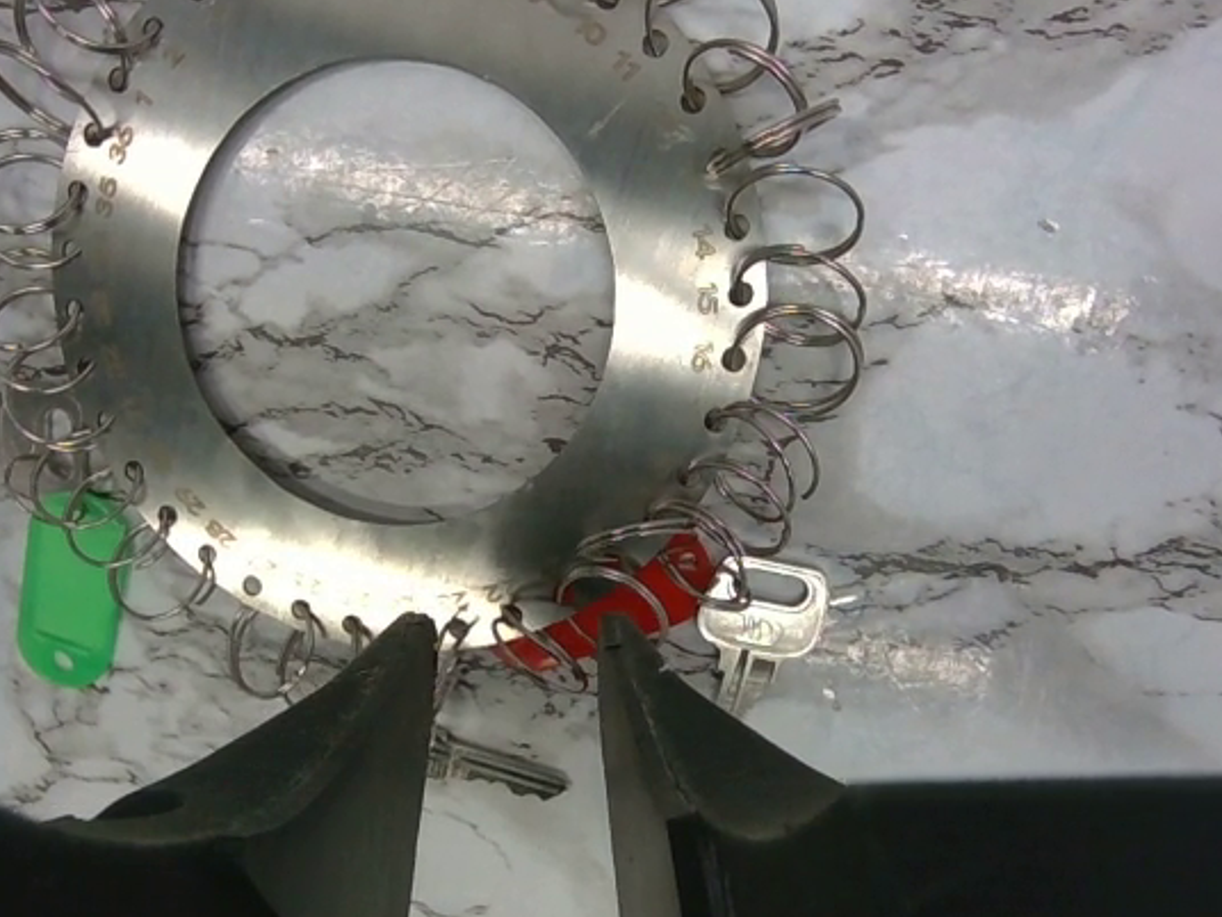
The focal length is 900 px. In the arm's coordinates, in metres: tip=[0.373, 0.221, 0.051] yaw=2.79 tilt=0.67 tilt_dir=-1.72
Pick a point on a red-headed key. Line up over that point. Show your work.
Red-headed key: pixel (612, 589)
Going straight down, the gripper lands at: (541, 583)
Gap right in the image: about 0.014 m
Gap up in the image: about -0.001 m
Image right, in the arm's axes = (cos(yaw), sin(yaw)) = (cos(2.79), sin(2.79)) = (-0.939, 0.344)
Image up, in the arm's axes = (-sin(yaw), cos(yaw)) = (-0.344, -0.939)
Move = gap right * image right + gap up * image up = 0.014 * (-0.939, 0.344) + (-0.001) * (-0.344, -0.939) = (-0.013, 0.006) m
Target = tip + move = (0.373, 0.221) + (-0.013, 0.006) = (0.360, 0.227) m
Length of the move = sqrt((-0.013)^2 + 0.006^2) = 0.014 m
Lined up before the move (within 0.02 m)? 0.014 < 0.02, so yes
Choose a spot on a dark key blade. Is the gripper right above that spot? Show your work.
Dark key blade: pixel (498, 765)
Going straight down, the gripper lands at: (541, 583)
Gap right in the image: about -0.011 m
Gap up in the image: about -0.045 m
Image right, in the arm's axes = (cos(yaw), sin(yaw)) = (cos(2.79), sin(2.79)) = (-0.939, 0.344)
Image up, in the arm's axes = (-sin(yaw), cos(yaw)) = (-0.344, -0.939)
Move = gap right * image right + gap up * image up = -0.011 * (-0.939, 0.344) + (-0.045) * (-0.344, -0.939) = (0.026, 0.038) m
Target = tip + move = (0.373, 0.221) + (0.026, 0.038) = (0.399, 0.259) m
Length of the move = sqrt(0.026^2 + 0.038^2) = 0.046 m
Lined up (within 0.02 m)? 0.046 >= 0.02, so no
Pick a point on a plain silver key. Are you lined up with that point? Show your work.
Plain silver key: pixel (764, 614)
Going straight down, the gripper lands at: (541, 583)
Gap right in the image: about 0.044 m
Gap up in the image: about -0.006 m
Image right, in the arm's axes = (cos(yaw), sin(yaw)) = (cos(2.79), sin(2.79)) = (-0.939, 0.344)
Image up, in the arm's axes = (-sin(yaw), cos(yaw)) = (-0.344, -0.939)
Move = gap right * image right + gap up * image up = 0.044 * (-0.939, 0.344) + (-0.006) * (-0.344, -0.939) = (-0.039, 0.021) m
Target = tip + move = (0.373, 0.221) + (-0.039, 0.021) = (0.334, 0.242) m
Length of the move = sqrt((-0.039)^2 + 0.021^2) = 0.044 m
Lined up (within 0.02 m)? 0.044 >= 0.02, so no
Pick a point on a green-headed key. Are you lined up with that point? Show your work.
Green-headed key: pixel (64, 603)
Going straight down, the gripper lands at: (541, 583)
Gap right in the image: about -0.108 m
Gap up in the image: about -0.010 m
Image right, in the arm's axes = (cos(yaw), sin(yaw)) = (cos(2.79), sin(2.79)) = (-0.939, 0.344)
Image up, in the arm's axes = (-sin(yaw), cos(yaw)) = (-0.344, -0.939)
Move = gap right * image right + gap up * image up = -0.108 * (-0.939, 0.344) + (-0.010) * (-0.344, -0.939) = (0.105, -0.028) m
Target = tip + move = (0.373, 0.221) + (0.105, -0.028) = (0.478, 0.193) m
Length of the move = sqrt(0.105^2 + (-0.028)^2) = 0.109 m
Lined up (within 0.02 m)? 0.109 >= 0.02, so no
